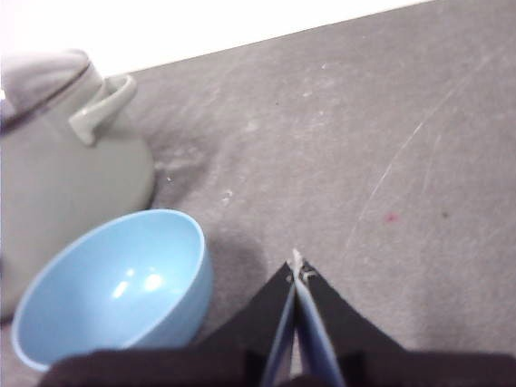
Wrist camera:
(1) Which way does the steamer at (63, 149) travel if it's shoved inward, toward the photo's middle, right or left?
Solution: right
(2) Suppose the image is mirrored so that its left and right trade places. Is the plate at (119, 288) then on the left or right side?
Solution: right
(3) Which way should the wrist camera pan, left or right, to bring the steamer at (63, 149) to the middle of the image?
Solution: left
